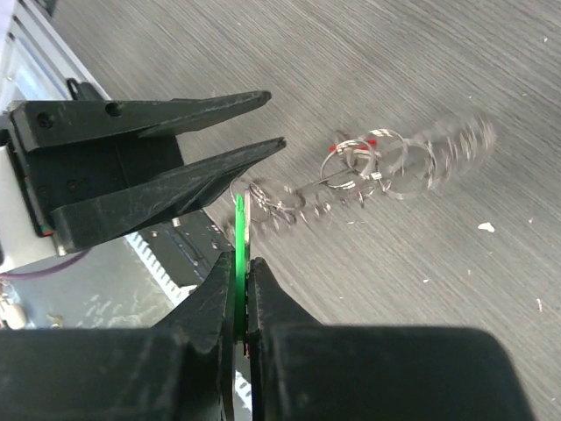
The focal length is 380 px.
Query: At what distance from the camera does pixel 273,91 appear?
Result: 37cm
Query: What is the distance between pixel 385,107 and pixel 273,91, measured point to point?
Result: 11cm
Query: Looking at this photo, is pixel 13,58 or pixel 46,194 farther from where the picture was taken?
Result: Pixel 13,58
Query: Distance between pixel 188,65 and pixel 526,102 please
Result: 32cm
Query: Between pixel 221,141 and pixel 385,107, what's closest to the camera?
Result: Pixel 385,107
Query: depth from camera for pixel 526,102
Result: 27cm
